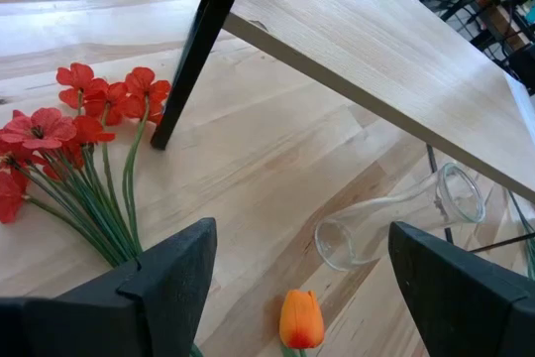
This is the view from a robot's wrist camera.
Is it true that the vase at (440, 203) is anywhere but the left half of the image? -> Yes
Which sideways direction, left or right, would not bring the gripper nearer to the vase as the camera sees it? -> Left
